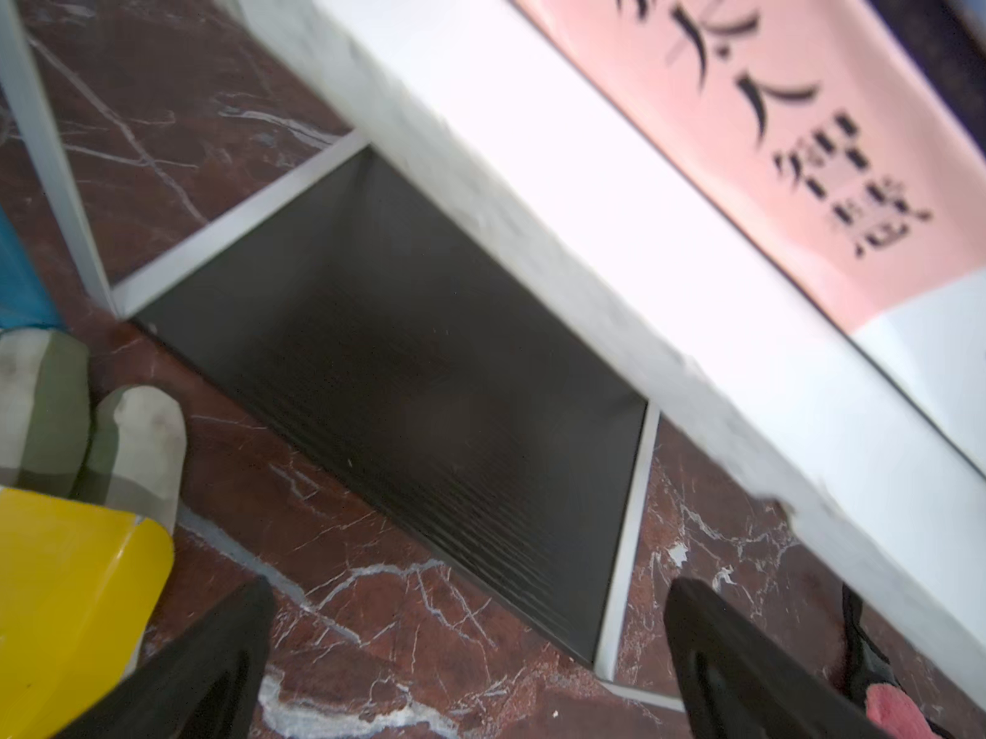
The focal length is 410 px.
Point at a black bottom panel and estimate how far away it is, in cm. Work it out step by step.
Pixel: (410, 384)
Edges: (247, 232), (623, 520)
Apparent span = √((623 − 247)² + (520 − 232)²) = 474 px
Physical span ≈ 28.7 cm
Distance = focal length × physical span / apparent span = 410 × 28.7 / 474 = 24.8 cm
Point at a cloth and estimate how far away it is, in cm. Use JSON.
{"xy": [893, 709], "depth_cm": 31.7}
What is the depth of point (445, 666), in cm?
19.6
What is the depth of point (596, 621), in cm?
24.4
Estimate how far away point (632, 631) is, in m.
0.253
